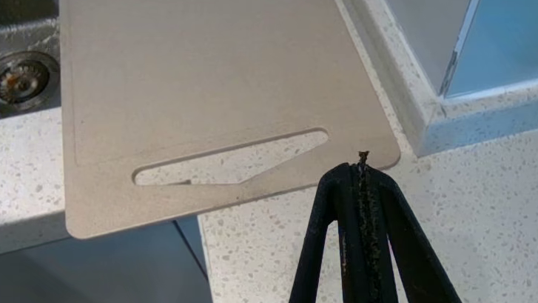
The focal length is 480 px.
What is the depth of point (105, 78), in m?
0.40
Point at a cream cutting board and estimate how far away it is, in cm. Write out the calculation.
Position in the image: (212, 64)
Edge pixels: (61, 84), (366, 72)
Apparent span = √((366 - 61)² + (84 - 72)²) = 305 px
True span ≈ 25.3 cm
Distance from the camera = focal length × true span / apparent span = 480 × 25.3 / 305 = 39.8 cm
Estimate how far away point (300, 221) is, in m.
0.33
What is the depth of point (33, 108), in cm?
67.0
